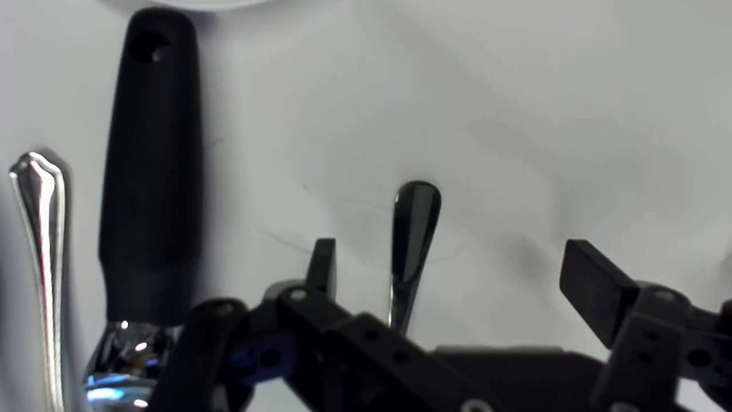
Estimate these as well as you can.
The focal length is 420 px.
Question: Can you tell if point (535, 133) is more than 8 cm away from the camera?
Answer: Yes

Question: Determine whether the black-handled utensil at (151, 171) is located at a distance greater than 10 cm from the camera.
Answer: Yes

Question: What is the Euclidean distance between the fork at (43, 217) and the black-handled utensil at (151, 171)? Measure in centimeters. Tell me briefly.
Answer: The fork at (43, 217) and the black-handled utensil at (151, 171) are 6.3 cm apart.

Question: Work out how far the fork at (43, 217) is from the camera's viewpoint. Measure in centimeters. Tell me briefly.
Answer: The z-distance from the camera to the fork at (43, 217) is 17.1 cm.

Question: Depth estimate for point (649, 131), please. Measure in centimeters. Tell me briefly.
Answer: Measured from the camera, point (649, 131) is 17.4 cm away.

Question: Point (450, 71) is how far from the camera? Measure in centimeters. Tell me briefly.
Answer: Looking through the camera, point (450, 71) is about 16.9 cm away.

